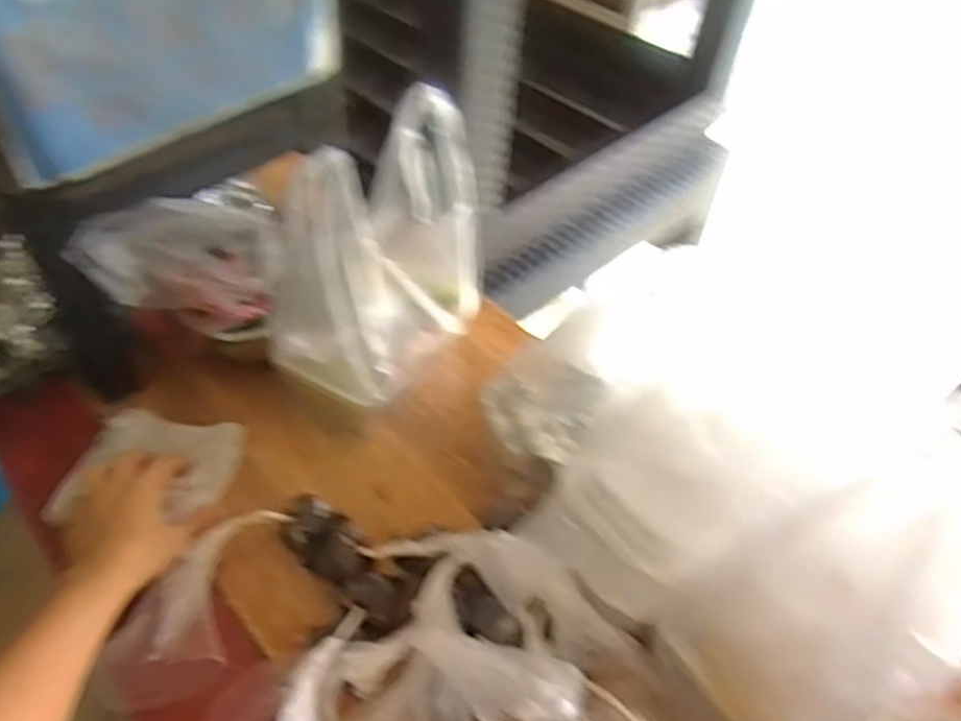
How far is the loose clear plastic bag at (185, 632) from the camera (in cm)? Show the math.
Edges: (276, 512), (121, 715)
Physical span ≈ 20.3 cm
Apparent span = √((276 - 121)² + (715 - 512)²) = 255 px
Focal length ≈ 750 px
Depth = focal length × physical span / apparent span = 750 × 20.3 / 255 = 59.7 cm
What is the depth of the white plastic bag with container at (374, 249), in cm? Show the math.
Edges: (413, 84), (378, 408)
Physical span ≈ 27.5 cm
Apparent span = √((413 - 378)² + (408 - 84)²) = 326 px
Depth = focal length × physical span / apparent span = 750 × 27.5 / 326 = 63.3 cm
